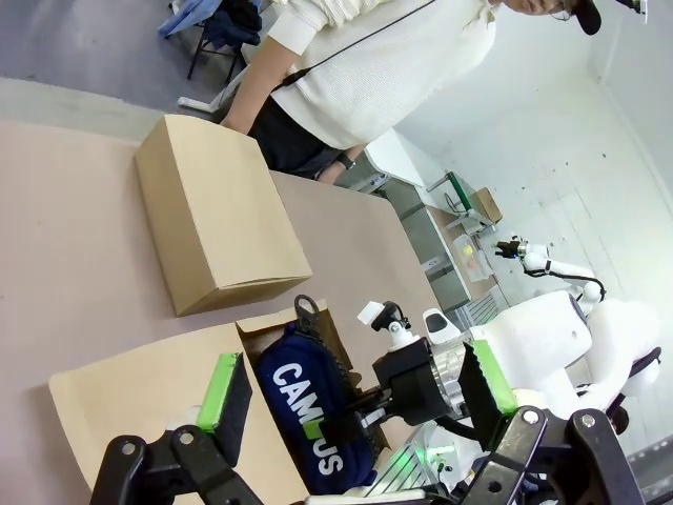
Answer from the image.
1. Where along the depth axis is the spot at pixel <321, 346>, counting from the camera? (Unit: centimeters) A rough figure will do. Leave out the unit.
44
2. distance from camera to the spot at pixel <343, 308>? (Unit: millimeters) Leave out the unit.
731
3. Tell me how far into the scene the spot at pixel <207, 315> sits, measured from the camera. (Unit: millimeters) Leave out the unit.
472
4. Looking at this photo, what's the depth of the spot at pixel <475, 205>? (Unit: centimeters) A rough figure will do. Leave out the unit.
241
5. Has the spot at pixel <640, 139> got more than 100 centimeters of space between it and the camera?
Yes.
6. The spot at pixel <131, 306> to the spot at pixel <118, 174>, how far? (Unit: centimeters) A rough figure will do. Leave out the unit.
18
